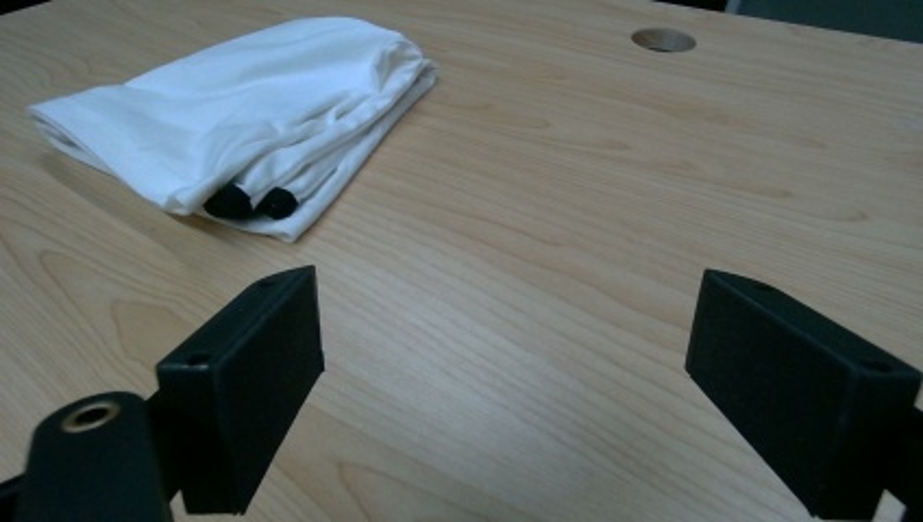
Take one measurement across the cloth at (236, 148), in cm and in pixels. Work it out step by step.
Actual size ≈ 18.9 cm
Edge pixels: (127, 184), (431, 84)
Apparent size = sqrt((431 - 127)^2 + (184 - 84)^2) = 320 px
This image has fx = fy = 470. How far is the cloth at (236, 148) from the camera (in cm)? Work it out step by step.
Distance from the camera = focal length * actual size / apparent size = 470 * 18.9 / 320 = 27.8 cm
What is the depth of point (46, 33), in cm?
41.2
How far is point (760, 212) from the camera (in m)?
0.232
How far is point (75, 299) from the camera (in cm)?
20.2
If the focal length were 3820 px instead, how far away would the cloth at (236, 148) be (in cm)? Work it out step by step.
Distance from the camera = focal length * actual size / apparent size = 3820 * 18.9 / 320 = 225.6 cm
